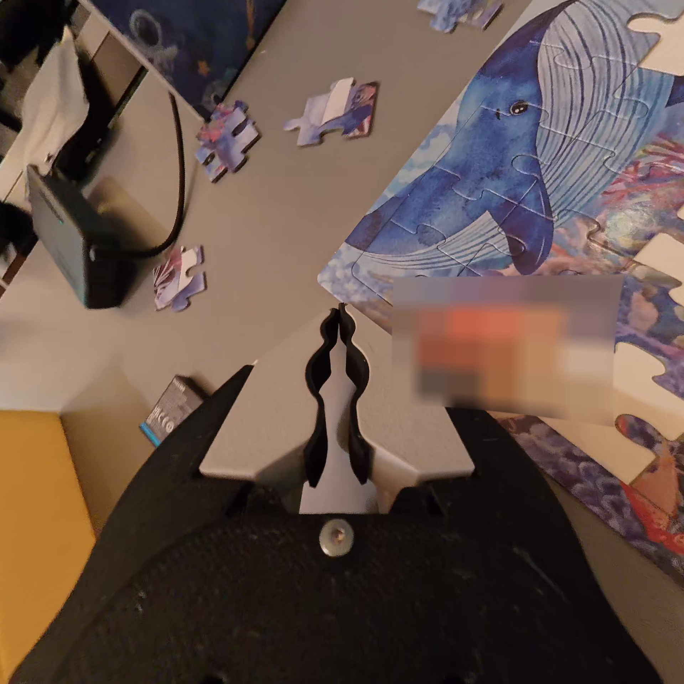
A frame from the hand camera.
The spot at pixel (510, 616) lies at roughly 4 cm from the camera.
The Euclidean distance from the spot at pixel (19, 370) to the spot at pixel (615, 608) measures 42 cm.
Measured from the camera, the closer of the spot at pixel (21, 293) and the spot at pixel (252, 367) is the spot at pixel (252, 367).
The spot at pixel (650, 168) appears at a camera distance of 11 cm.
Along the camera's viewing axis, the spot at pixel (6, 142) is 217 cm out.
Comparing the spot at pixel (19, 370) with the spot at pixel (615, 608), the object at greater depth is the spot at pixel (19, 370).
